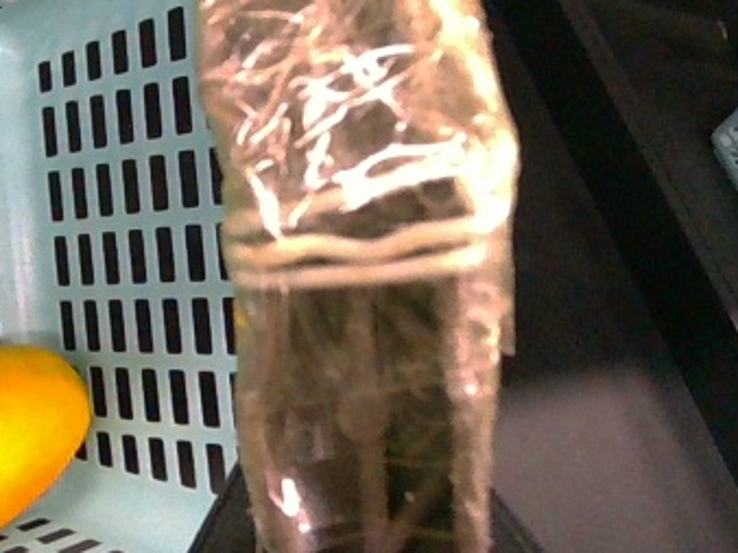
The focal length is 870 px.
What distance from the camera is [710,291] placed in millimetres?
1013

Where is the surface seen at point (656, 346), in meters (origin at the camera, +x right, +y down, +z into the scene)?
(0.321, 0.078, 1.038)

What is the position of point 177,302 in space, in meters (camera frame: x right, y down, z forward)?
(-0.065, 0.009, 0.293)

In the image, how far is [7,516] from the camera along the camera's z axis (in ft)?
0.91

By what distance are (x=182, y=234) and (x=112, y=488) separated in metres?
0.10

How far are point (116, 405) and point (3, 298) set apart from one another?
0.06 meters

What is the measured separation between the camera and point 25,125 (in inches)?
12.68

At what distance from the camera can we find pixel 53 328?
33.0cm

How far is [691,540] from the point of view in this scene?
0.86m

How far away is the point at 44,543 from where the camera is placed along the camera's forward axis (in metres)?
0.30

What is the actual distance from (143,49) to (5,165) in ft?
0.26

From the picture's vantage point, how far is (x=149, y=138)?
0.30 metres

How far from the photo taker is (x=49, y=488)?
0.32 m

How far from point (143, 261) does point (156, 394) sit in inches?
1.87

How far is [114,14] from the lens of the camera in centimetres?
29.6

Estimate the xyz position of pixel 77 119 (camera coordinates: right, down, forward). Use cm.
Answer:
(-10.9, -5.9, 31.5)

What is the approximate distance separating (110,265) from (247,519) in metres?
0.26

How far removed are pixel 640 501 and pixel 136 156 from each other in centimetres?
68.3
